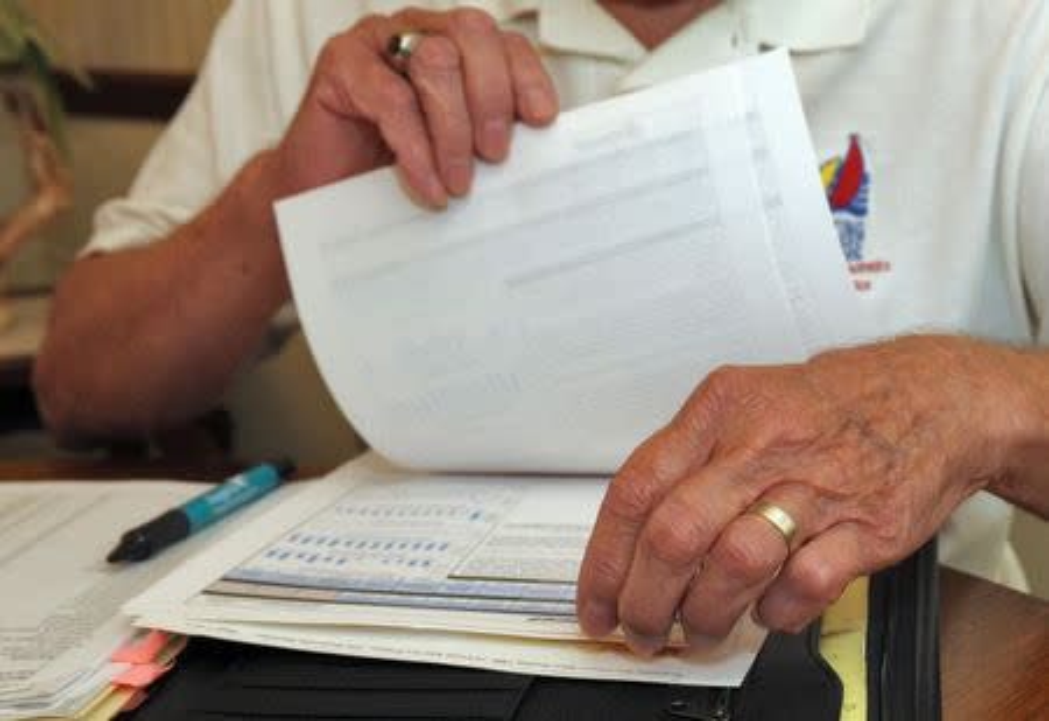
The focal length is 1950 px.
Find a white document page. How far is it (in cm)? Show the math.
Pixel: (420, 596)
Opposite edges: (127, 605), (761, 633)
Size in pixels = sqrt((761 - 127)**2 + (633 - 605)**2) = 635 px
Real size ~ 22.8 cm
Distance from the camera = focal length * real size / size in pixels = 1950 * 22.8 / 635 = 70.0 cm
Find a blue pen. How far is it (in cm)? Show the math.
Pixel: (199, 512)
Opposite edges: (108, 561), (292, 465)
Size in pixels = sqrt((292 - 108)**2 + (561 - 465)**2) = 208 px
Real size ~ 8.6 cm
Distance from the camera = focal length * real size / size in pixels = 1950 * 8.6 / 208 = 80.6 cm
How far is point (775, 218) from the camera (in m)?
0.754
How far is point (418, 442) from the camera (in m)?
0.827
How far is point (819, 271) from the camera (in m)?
0.752
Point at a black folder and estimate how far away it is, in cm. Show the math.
Pixel: (574, 698)
Opposite edges: (134, 712), (938, 663)
Size in pixels = sqrt((938 - 134)**2 + (712 - 663)**2) = 805 px
Real size ~ 26.7 cm
Distance from the camera = focal length * real size / size in pixels = 1950 * 26.7 / 805 = 64.7 cm
